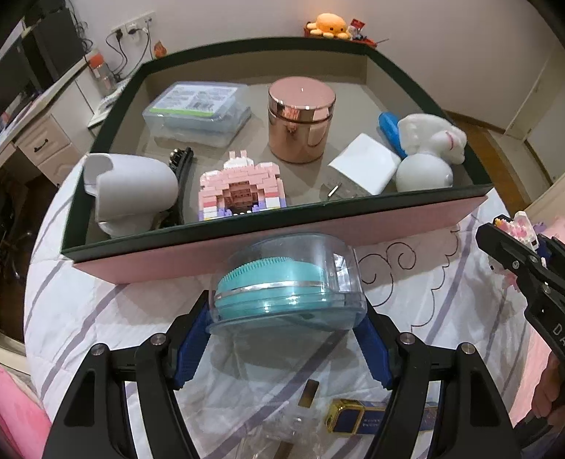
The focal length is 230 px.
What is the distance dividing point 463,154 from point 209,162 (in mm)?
195

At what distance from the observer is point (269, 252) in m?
0.086

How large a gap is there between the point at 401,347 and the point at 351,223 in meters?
0.060

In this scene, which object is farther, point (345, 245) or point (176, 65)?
point (176, 65)

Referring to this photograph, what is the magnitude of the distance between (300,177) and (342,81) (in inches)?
7.05

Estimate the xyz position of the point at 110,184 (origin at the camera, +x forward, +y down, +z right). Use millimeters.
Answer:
(85, -22, -84)

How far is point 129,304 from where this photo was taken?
0.395 ft

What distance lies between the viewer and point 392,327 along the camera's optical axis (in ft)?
0.252

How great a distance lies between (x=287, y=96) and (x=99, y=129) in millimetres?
144

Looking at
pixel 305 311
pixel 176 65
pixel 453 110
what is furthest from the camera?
pixel 453 110

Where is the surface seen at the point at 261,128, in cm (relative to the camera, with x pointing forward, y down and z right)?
(18.7, -9.0, -1.8)

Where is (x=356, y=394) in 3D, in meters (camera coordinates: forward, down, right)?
(0.102, 0.097, 0.045)

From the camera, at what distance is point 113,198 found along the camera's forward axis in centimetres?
8.7

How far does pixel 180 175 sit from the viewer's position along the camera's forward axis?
0.502 feet

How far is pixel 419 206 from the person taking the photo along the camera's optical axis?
10.2 cm

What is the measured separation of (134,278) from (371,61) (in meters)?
0.322

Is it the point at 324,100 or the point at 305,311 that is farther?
the point at 324,100

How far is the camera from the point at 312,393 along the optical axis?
0.338 feet

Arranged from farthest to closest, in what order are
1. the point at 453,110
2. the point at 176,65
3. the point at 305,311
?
the point at 453,110 > the point at 176,65 > the point at 305,311

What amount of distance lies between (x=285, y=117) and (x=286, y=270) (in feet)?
0.321

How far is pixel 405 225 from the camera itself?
12.3 cm

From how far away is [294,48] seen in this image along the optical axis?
20.1cm

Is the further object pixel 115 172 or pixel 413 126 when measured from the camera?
pixel 413 126
